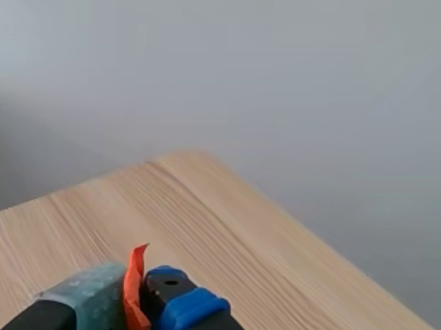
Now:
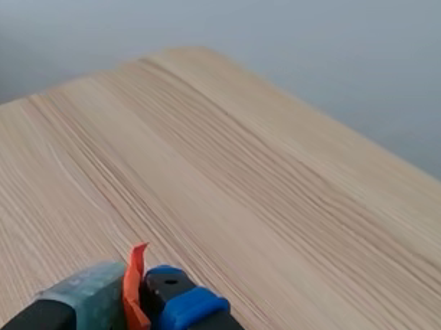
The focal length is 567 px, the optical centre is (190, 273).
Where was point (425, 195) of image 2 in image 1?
[390, 317]
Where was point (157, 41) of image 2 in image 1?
[162, 127]
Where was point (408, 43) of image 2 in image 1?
[388, 145]
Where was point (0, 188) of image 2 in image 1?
[26, 290]
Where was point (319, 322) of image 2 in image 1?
out of view
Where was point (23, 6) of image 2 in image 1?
[41, 90]
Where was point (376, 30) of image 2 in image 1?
[360, 132]
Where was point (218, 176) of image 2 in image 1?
[215, 289]
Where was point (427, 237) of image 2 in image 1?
out of view
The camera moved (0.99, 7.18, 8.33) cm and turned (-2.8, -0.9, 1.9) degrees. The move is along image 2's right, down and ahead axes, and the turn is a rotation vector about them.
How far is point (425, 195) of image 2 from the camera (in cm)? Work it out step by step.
In image 1: (390, 317)
Lens distortion: small
Without the rotation = (390, 317) rotated by (2.8, 0.9, -1.9) degrees = (400, 283)
Parallax in y = 283 − 195 = 88 px
Pixels from centre = 283 − 273 = 10 px
Depth = (focal length × move down − pixels from centre × move ahead) ÷ parallax = (567 × 7.18 − 10 × 8.33) ÷ 88 = (4071.06 − 83.3) ÷ 88 = 3987.76 ÷ 88 = 45.3 cm
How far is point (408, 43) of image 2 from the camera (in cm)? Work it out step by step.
In image 1: (388, 145)
Lens distortion: small
Without the rotation = (388, 145) rotated by (2.8, 0.9, -1.9) degrees = (396, 108)
Parallax in y = 108 − 43 = 65 px
Pixels from centre = 108 − 273 = -165 px
Depth = (focal length × move down − pixels from centre × move ahead) ÷ parallax = (567 × 7.18 − (-165) × 8.33) ÷ 65 = (4071.06 − (-1374.45)) ÷ 65 = 5445.51 ÷ 65 = 83.8 cm
